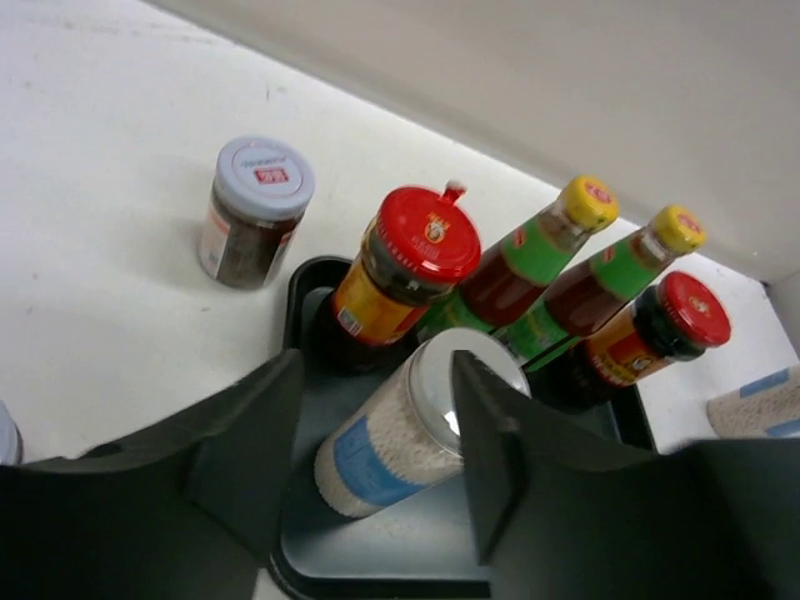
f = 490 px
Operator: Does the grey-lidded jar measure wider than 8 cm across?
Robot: No
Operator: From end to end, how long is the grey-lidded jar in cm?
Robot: About 10.8 cm
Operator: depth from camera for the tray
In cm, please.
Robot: About 30.6 cm
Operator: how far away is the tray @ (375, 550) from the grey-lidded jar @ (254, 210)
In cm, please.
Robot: About 22.4 cm
